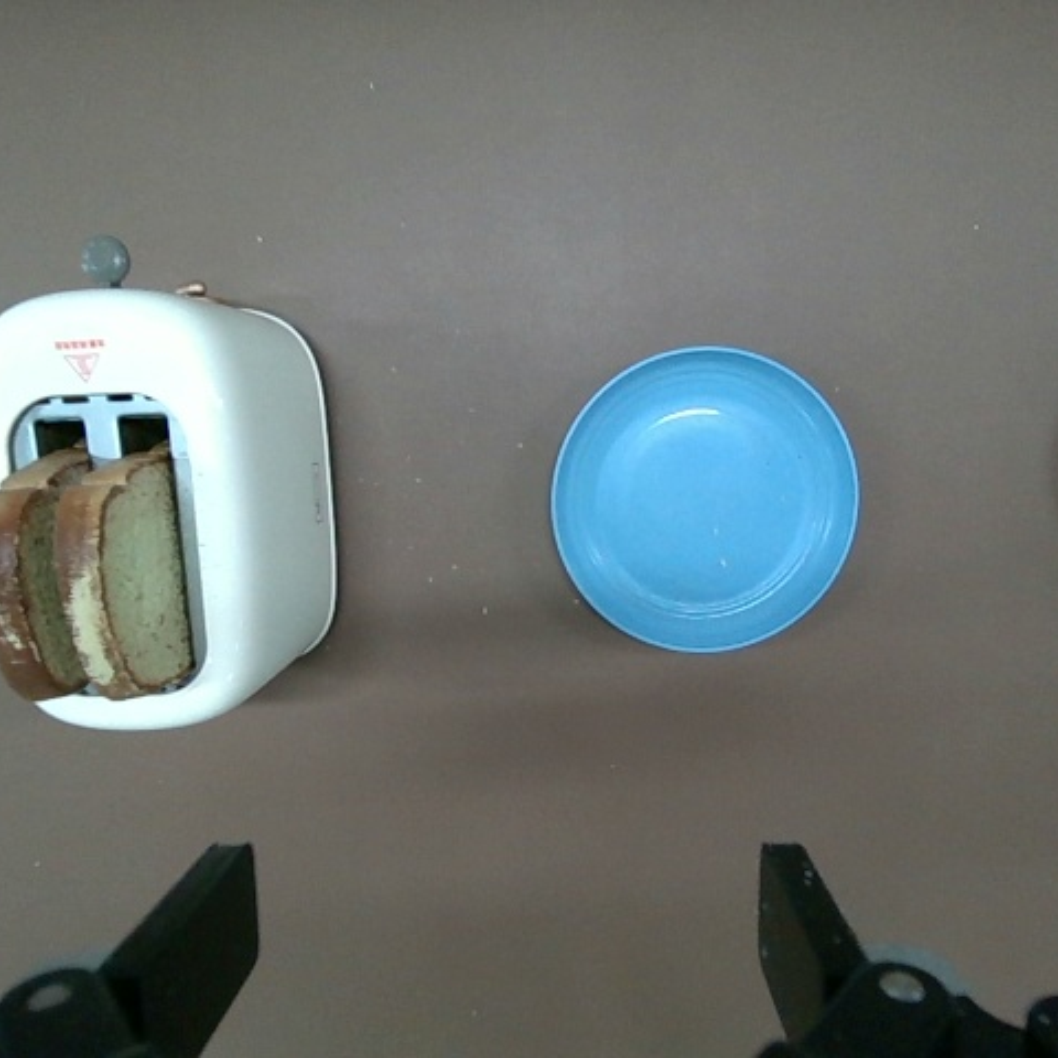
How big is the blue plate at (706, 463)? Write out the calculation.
Actual size ≈ 19.8 cm
Edge pixels: (552, 499), (858, 499)
Size in the image = 858 - 552 = 306 px
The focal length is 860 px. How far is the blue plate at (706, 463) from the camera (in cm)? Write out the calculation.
Depth = focal length * actual size / size in the image = 860 * 19.8 / 306 = 55.6 cm
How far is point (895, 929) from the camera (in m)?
0.619
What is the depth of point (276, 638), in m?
0.467
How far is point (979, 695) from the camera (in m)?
0.592
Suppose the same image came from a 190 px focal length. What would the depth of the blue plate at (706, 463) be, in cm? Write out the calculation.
Depth = focal length * actual size / size in the image = 190 * 19.8 / 306 = 12.3 cm
